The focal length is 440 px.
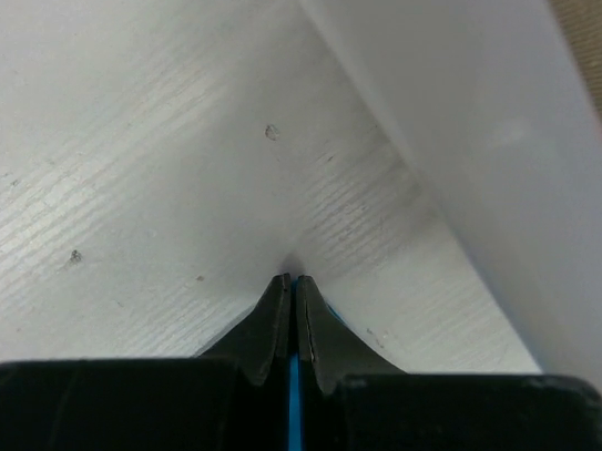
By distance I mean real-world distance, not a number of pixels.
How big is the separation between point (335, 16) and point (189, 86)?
0.152 ft

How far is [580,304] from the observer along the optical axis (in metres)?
0.17

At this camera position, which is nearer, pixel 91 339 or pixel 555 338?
pixel 91 339

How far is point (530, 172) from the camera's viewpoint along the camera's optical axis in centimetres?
14.6

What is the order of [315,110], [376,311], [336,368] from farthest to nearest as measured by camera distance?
[376,311], [315,110], [336,368]

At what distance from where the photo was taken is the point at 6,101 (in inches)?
4.80

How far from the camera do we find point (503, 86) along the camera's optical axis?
0.447 ft

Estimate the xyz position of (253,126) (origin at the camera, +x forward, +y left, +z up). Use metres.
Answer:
(0.132, 0.014, 0.030)

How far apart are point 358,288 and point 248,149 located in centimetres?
6.2

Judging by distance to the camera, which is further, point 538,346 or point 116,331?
point 538,346

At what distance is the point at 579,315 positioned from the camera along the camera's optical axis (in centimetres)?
16.8

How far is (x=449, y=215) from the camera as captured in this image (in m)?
0.15

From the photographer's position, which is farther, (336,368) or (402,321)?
(402,321)

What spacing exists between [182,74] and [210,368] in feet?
0.36

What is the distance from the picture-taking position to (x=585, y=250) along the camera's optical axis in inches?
6.24

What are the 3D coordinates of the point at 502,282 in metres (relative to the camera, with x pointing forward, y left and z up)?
(0.160, -0.074, -0.021)

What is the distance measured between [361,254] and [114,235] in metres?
0.08

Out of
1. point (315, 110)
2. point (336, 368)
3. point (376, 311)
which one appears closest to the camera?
point (336, 368)

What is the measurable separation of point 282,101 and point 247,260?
0.05m

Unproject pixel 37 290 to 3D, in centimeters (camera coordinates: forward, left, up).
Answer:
(14.1, 8.7, -2.2)

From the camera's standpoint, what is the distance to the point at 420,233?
15.0 cm

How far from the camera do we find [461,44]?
13.1 centimetres
